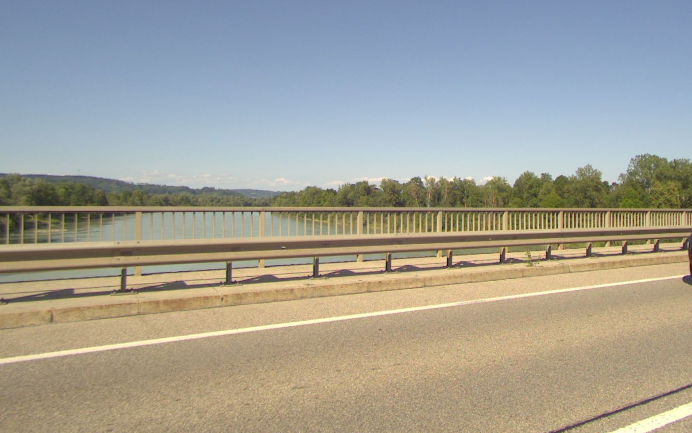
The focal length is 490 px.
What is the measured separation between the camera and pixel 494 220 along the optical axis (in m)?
10.9

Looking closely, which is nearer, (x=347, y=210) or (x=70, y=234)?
(x=70, y=234)

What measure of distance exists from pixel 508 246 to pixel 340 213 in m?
4.57

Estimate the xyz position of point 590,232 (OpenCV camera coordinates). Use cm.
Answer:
(526, 33, 1021)

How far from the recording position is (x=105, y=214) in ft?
23.7

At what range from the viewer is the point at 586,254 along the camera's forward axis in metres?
10.2

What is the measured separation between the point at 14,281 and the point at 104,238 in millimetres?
1150

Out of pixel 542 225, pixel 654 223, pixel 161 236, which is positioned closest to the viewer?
pixel 161 236

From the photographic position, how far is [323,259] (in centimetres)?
890

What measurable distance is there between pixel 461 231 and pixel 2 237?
6.81 meters

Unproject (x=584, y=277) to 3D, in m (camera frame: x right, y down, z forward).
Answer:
(4.22, 1.04, 8.42)

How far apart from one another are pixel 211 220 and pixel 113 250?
2161mm

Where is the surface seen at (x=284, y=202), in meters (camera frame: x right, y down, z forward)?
(-1.05, -0.24, 8.40)

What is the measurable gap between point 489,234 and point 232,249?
472 cm

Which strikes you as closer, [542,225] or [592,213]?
[542,225]

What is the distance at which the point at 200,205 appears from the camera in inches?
308

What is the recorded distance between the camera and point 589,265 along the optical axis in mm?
9684

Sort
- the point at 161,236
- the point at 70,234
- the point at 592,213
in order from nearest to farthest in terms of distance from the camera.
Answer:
the point at 161,236, the point at 70,234, the point at 592,213

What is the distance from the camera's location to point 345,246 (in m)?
7.44

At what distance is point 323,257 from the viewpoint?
9.03m

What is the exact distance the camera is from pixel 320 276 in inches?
288

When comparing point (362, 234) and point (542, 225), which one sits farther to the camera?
point (542, 225)

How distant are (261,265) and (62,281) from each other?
2.77 meters
